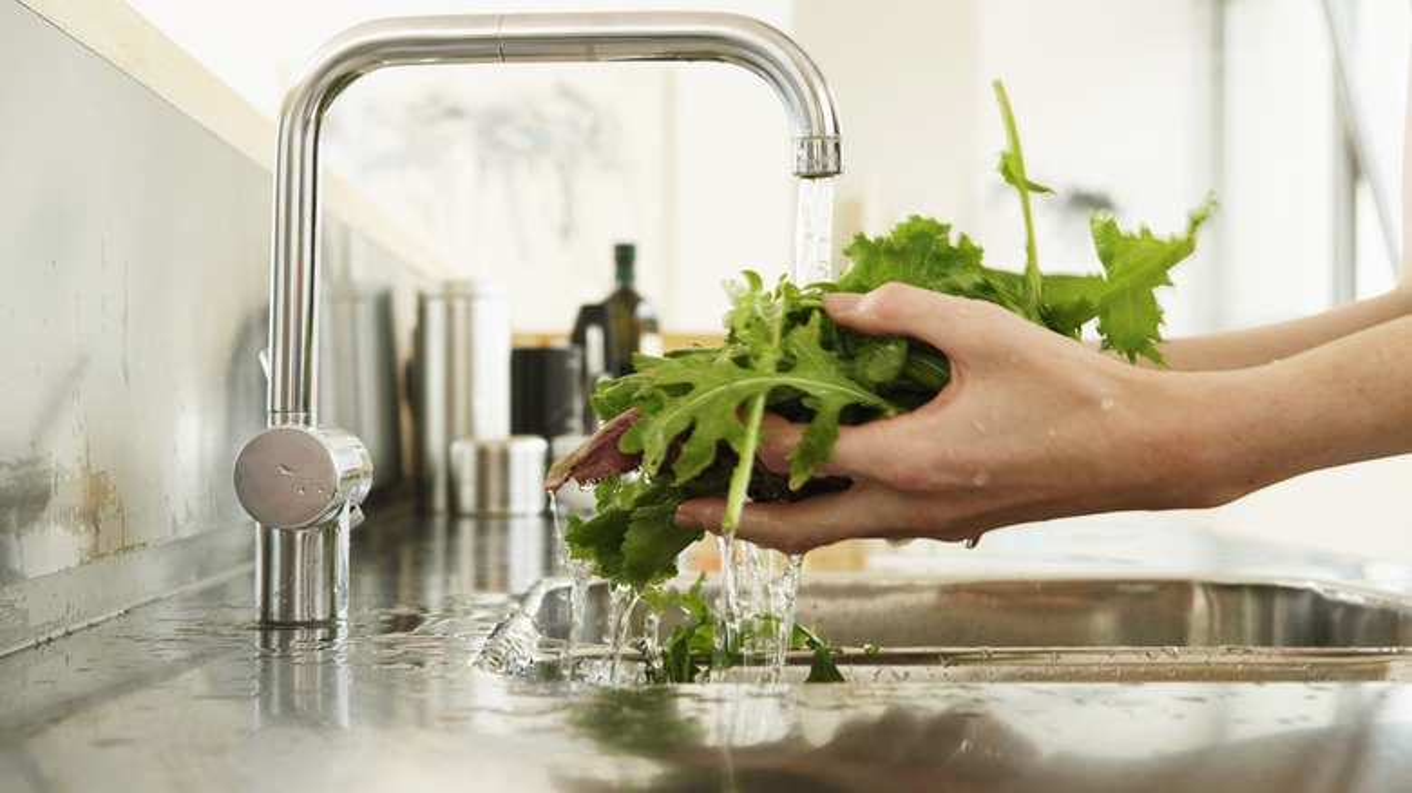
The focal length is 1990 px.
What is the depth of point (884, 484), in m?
0.616
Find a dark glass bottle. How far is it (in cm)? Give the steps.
Position in the image: (630, 315)
Edge pixels: (623, 243), (630, 373)
Size in pixels = sqrt((630 - 623)**2 + (373 - 243)**2) = 130 px
Physical size ~ 13.5 cm
Depth = focal length * physical size / size in pixels = 1990 * 13.5 / 130 = 206.7 cm
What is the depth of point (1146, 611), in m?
1.013
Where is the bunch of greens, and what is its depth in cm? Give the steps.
Position in the image: (831, 377)
Edge pixels: (565, 535), (1206, 203)
Size in pixels = sqrt((1206 - 565)**2 + (535 - 203)**2) = 722 px
Physical size ~ 23.3 cm
Depth = focal length * physical size / size in pixels = 1990 * 23.3 / 722 = 64.2 cm
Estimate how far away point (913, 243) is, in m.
0.659
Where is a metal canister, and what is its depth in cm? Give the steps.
Position in the image: (458, 377)
Edge pixels: (437, 511), (475, 281)
Size in pixels = sqrt((475 - 437)**2 + (511 - 281)**2) = 233 px
Physical size ~ 18.8 cm
Depth = focal length * physical size / size in pixels = 1990 * 18.8 / 233 = 160.6 cm
